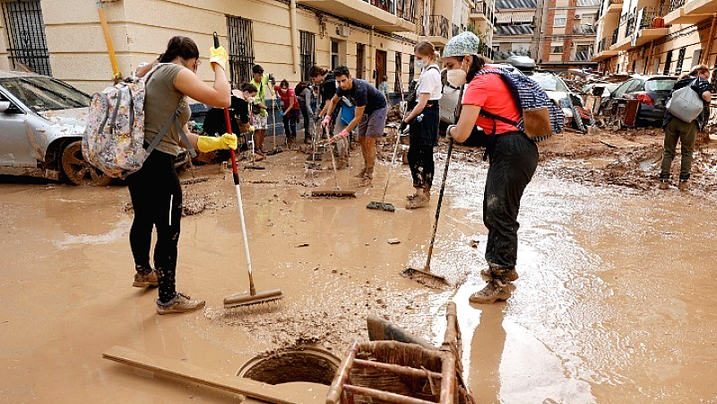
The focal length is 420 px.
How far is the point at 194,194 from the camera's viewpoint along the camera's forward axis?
595cm

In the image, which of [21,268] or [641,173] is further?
[641,173]

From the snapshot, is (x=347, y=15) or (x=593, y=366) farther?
(x=347, y=15)

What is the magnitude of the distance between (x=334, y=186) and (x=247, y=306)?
3730 millimetres

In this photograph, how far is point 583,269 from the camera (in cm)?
365

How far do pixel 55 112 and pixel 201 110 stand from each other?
8.63ft

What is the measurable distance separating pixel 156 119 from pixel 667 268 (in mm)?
4213

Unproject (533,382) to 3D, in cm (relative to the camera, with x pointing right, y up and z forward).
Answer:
(96, -98, 229)

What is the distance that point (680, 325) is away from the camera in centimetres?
280

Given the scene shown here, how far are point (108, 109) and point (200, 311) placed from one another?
1456 mm

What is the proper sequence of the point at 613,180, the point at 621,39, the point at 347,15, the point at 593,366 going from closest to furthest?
the point at 593,366 → the point at 613,180 → the point at 347,15 → the point at 621,39

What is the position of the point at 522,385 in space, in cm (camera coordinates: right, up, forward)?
(88, -99, 227)

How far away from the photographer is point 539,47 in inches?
1923

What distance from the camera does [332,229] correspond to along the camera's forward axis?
4.64 m

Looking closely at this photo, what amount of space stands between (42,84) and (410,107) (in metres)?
5.72

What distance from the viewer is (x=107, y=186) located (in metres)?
6.32

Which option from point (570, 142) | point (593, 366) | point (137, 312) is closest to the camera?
point (593, 366)

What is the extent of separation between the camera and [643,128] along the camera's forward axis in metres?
12.0

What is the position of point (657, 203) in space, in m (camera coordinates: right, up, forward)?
(3.96, -0.02, 5.56)

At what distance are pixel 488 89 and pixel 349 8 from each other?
10967mm

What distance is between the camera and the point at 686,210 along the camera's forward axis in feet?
17.2

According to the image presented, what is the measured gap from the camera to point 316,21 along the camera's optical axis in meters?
12.4

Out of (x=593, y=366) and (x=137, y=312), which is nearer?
(x=593, y=366)
